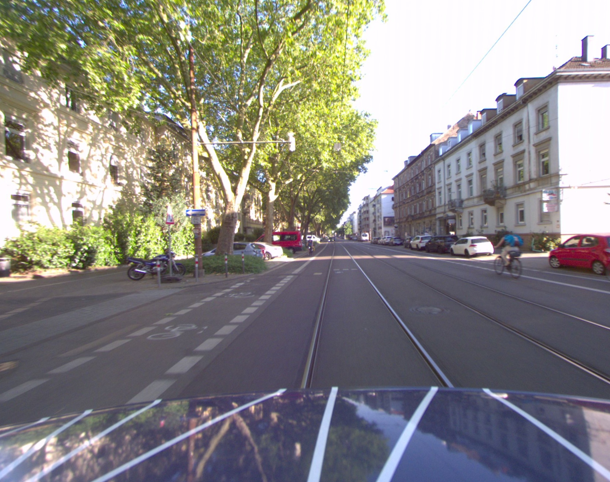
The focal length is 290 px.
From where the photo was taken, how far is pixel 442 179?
3949 centimetres

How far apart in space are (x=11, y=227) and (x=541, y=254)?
3097 centimetres

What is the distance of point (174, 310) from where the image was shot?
7.96m

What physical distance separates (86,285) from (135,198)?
1483cm

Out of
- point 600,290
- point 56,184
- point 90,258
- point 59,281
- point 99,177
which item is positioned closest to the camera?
point 600,290

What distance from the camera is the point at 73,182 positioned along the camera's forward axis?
786 inches

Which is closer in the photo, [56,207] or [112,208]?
[56,207]

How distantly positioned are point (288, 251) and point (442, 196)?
2558cm

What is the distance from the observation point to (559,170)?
60.9 feet

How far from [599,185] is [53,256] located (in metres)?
32.0

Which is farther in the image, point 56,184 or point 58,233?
point 56,184

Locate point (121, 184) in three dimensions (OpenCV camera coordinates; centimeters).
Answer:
(-1399, -434, 2452)

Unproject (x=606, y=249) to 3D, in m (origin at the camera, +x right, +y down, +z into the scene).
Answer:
(10.74, 0.30, 9.34)

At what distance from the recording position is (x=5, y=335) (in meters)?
6.49

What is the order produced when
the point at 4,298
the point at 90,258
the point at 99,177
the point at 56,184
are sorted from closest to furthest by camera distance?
1. the point at 4,298
2. the point at 90,258
3. the point at 56,184
4. the point at 99,177

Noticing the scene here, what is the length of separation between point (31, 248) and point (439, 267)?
743 inches

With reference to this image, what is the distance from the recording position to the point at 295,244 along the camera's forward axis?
3191 centimetres

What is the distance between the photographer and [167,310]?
8.00 m

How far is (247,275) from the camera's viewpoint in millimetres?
13844

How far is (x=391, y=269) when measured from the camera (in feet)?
46.5

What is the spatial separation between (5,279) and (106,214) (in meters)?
11.1

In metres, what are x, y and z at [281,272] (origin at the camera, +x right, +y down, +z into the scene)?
(-1.05, 1.59, 14.87)

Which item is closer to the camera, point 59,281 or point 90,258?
point 59,281
